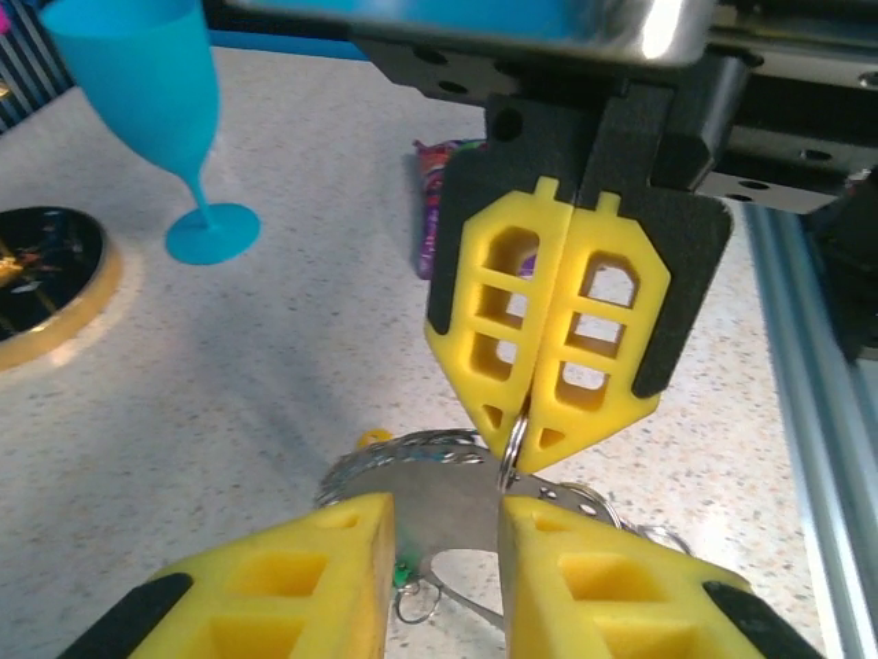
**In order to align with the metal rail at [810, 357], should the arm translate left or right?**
Right.

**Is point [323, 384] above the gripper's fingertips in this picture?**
Yes.

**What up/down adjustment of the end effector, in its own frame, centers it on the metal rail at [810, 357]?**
Down by 0.103 metres.

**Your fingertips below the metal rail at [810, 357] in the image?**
Yes.

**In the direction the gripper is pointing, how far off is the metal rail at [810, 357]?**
0.240 metres.

